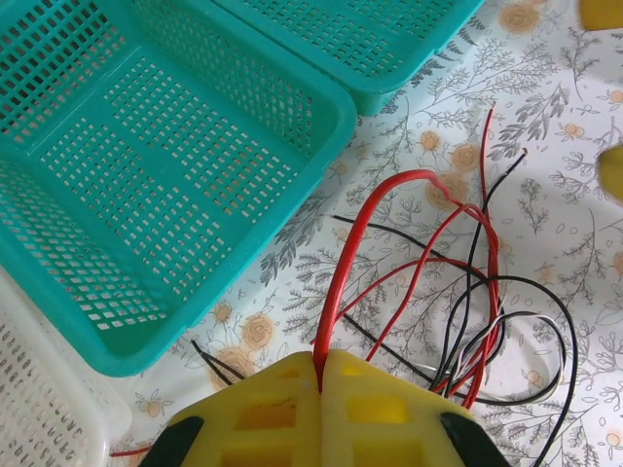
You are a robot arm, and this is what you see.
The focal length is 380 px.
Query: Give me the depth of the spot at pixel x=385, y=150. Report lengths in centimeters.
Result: 38.0
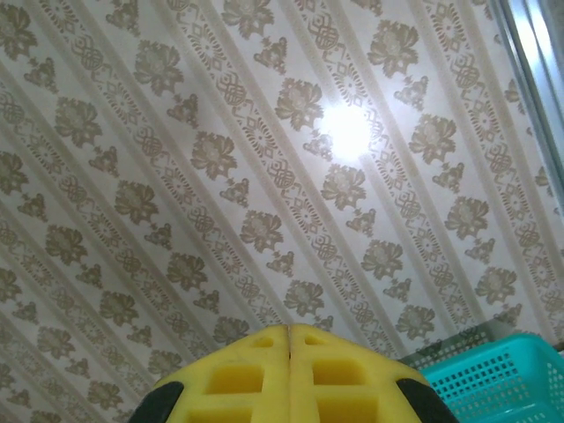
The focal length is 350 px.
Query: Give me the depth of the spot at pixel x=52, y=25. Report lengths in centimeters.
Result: 44.1
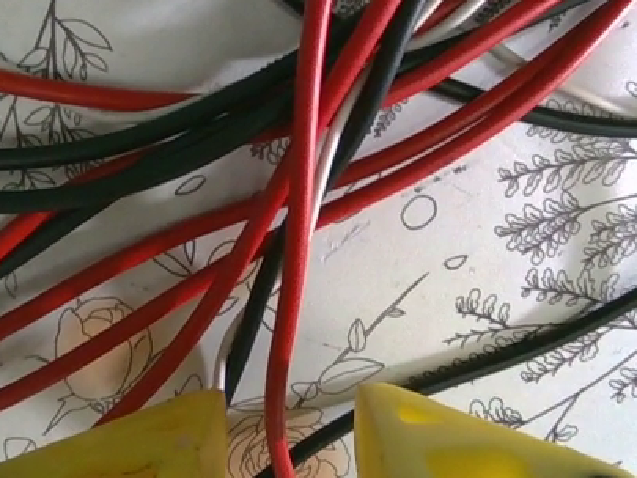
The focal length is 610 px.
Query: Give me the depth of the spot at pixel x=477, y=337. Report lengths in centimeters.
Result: 11.5
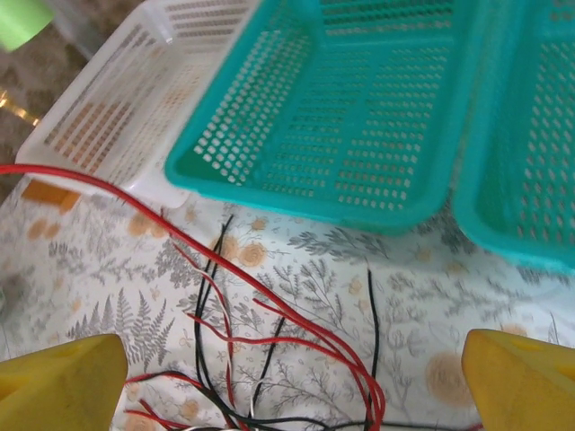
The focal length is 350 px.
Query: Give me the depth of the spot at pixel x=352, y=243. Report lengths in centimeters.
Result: 35.3
